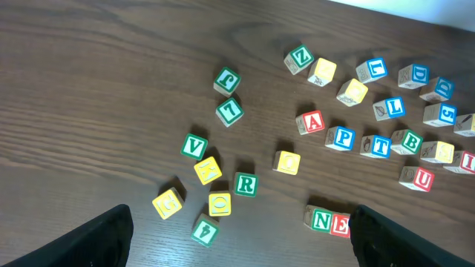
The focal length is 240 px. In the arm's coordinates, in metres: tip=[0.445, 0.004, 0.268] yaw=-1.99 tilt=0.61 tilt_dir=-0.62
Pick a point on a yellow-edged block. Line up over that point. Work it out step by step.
Yellow-edged block: at (167, 203)
Where the gripper would land: (213, 181)
Error right in the picture ≈ -0.062 m
Error up in the picture ≈ -0.029 m
Picture right, in the arm's axes = (cos(yaw), sin(yaw)) = (cos(-1.99), sin(-1.99)) = (-0.407, -0.913)
Picture up, in the arm's axes = (-sin(yaw), cos(yaw)) = (0.913, -0.407)
Move = error right × picture right + error up × picture up = -0.062 × (-0.407, -0.913) + (-0.029) × (0.913, -0.407) = (-0.001, 0.068) m
Target = tip + move = (0.445, 0.004) + (-0.001, 0.068) = (0.444, 0.072) m
Length of the move = √((-0.001)² + 0.068²) = 0.068 m
Lined up to begin with (within 0.02 m)? 0.068 ≥ 0.02, so no
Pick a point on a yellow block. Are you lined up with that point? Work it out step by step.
Yellow block: at (206, 167)
Where the gripper would land: (213, 181)
Error right in the picture ≈ -0.011 m
Error up in the picture ≈ 0.019 m
Picture right, in the arm's axes = (cos(yaw), sin(yaw)) = (cos(-1.99), sin(-1.99)) = (-0.407, -0.913)
Picture up, in the arm's axes = (-sin(yaw), cos(yaw)) = (0.913, -0.407)
Move = error right × picture right + error up × picture up = -0.011 × (-0.407, -0.913) + 0.019 × (0.913, -0.407) = (0.022, 0.002) m
Target = tip + move = (0.445, 0.004) + (0.022, 0.002) = (0.467, 0.006) m
Length of the move = √(0.022² + 0.002²) = 0.022 m
Lined up (within 0.02 m)? 0.022 ≥ 0.02, so no
